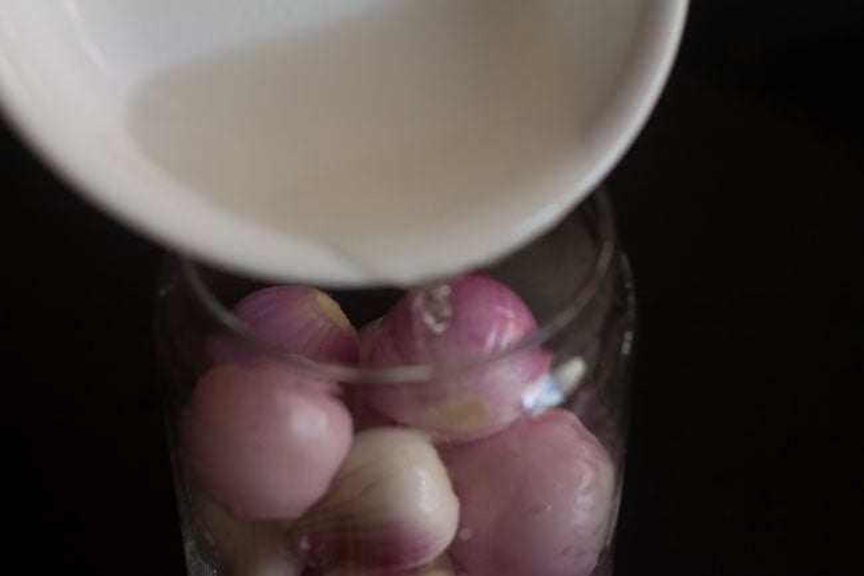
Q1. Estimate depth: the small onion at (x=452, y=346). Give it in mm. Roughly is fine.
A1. 338 mm.

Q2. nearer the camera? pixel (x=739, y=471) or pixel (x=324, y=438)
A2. Pixel (x=324, y=438).

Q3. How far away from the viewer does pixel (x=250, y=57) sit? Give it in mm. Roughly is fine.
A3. 328 mm.

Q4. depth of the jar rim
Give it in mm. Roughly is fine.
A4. 325 mm.

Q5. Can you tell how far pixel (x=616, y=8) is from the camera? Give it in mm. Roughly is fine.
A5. 315 mm.

